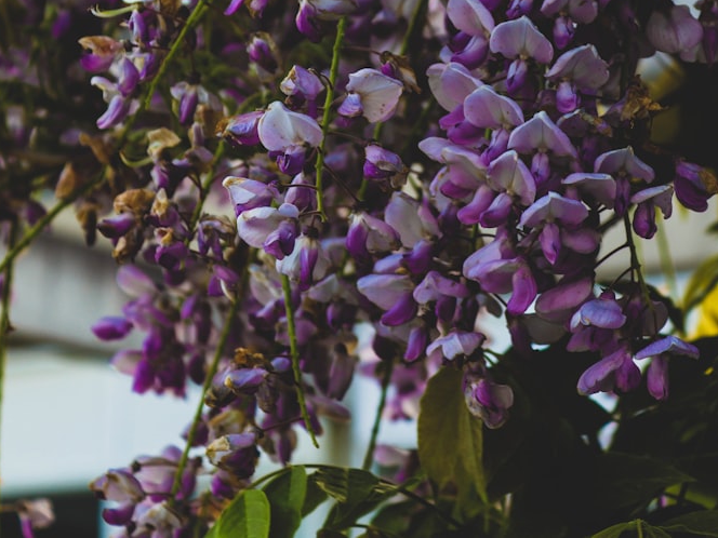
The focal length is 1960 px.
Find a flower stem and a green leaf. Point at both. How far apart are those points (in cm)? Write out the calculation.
Flower stem: pixel (207, 386), depth ≈ 73.9 cm
Green leaf: pixel (451, 440), depth ≈ 67.9 cm
Difference across the image ≈ 9.5 cm
Depth difference = 73.9 − 67.9 = 6.0 cm
Distance = √(difference across the image² + depth difference²) = √(9.5² + 6.0²) = 11.2 cm
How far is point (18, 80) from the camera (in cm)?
92.1
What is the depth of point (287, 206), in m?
0.640
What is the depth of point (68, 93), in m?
0.908
